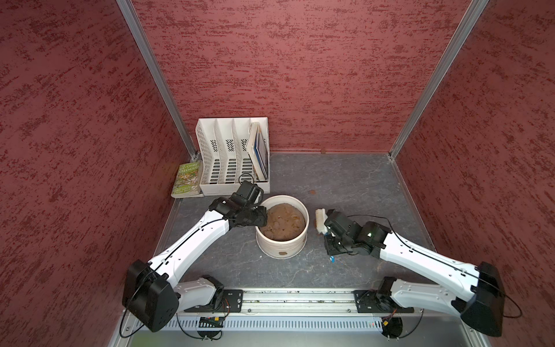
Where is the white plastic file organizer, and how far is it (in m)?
(225, 162), 1.176 m
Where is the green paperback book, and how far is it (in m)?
(187, 184), 1.037 m
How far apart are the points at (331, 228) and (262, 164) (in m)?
0.494
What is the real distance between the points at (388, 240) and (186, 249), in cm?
47.7
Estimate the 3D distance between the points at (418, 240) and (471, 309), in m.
0.538
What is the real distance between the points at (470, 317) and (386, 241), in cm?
20.3
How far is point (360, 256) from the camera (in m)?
0.861
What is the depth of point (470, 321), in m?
0.442
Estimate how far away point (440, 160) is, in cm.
90.9
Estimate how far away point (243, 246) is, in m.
0.887
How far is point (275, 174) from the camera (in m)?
1.144
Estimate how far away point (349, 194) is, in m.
1.061
